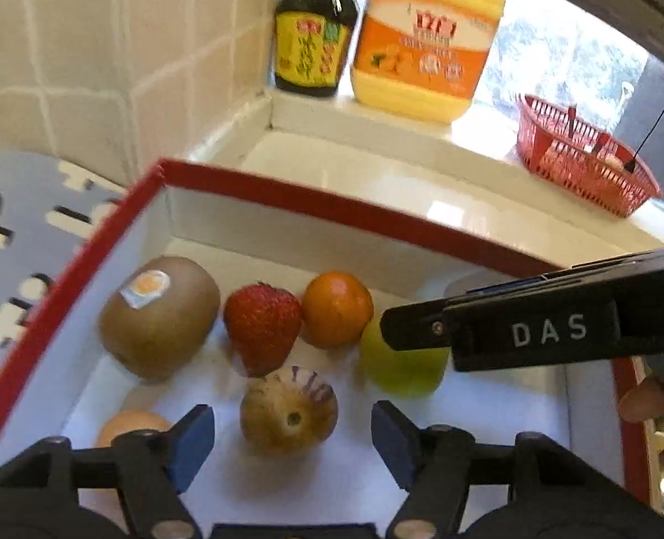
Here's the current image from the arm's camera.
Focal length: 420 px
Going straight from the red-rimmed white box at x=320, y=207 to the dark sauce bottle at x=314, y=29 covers 26.5 centimetres.
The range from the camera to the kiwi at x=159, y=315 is 18.0 centimetres.
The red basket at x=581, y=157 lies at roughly 39.3 centimetres from the camera.
